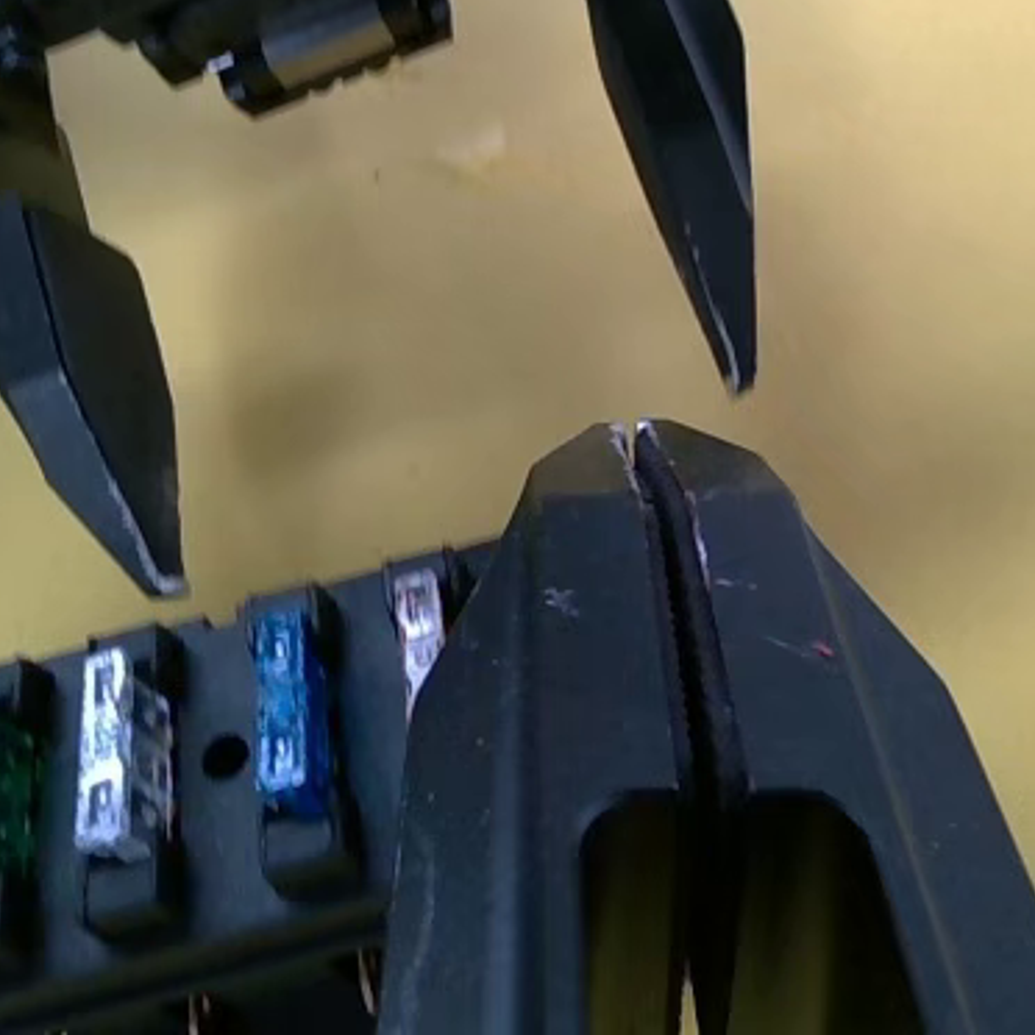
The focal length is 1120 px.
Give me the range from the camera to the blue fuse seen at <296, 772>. The camera is 9.8 cm from the blue fuse seen at <296, 772>.
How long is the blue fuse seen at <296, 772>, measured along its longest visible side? 1.9 cm.
